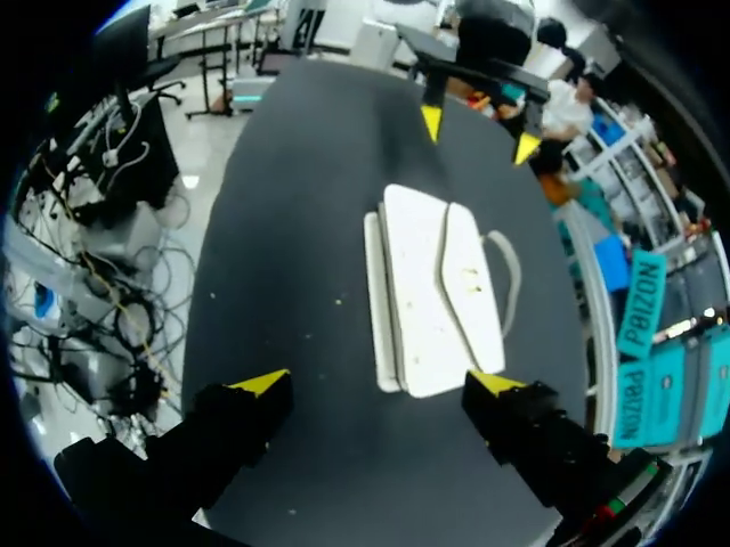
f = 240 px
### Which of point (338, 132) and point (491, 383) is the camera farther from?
Point (338, 132)

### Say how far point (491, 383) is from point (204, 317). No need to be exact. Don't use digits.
Two hundred thirty-two millimetres

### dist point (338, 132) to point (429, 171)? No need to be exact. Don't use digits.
One hundred fifty-eight millimetres

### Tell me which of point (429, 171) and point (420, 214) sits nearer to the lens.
Point (420, 214)

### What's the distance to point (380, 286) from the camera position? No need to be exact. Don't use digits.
Two hundred fifty-three millimetres

